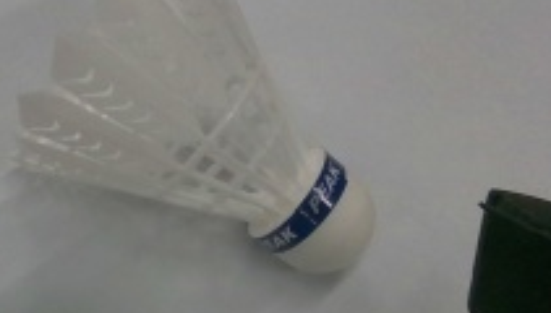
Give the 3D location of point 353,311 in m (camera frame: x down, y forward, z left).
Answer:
(0.038, 0.143, -0.019)

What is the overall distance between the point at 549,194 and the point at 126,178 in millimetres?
135

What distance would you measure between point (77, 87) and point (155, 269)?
0.171 feet

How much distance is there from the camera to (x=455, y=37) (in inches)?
8.29

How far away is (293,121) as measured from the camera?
0.167 metres

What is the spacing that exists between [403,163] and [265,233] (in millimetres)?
64

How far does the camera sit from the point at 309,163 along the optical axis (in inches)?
4.94

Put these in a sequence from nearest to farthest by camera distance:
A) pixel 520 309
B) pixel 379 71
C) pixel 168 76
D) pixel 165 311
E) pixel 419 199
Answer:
pixel 520 309, pixel 168 76, pixel 165 311, pixel 419 199, pixel 379 71

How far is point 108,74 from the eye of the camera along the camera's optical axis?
3.79 inches

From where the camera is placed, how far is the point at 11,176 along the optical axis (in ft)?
0.415

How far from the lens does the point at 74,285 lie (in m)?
0.120

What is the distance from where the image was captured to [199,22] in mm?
105

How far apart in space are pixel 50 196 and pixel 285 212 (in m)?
0.055

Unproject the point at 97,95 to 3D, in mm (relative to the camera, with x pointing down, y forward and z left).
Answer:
(-11, 96, 31)

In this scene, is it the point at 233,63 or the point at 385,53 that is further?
the point at 385,53

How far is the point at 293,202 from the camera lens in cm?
12.2

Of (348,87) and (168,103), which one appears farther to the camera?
(348,87)
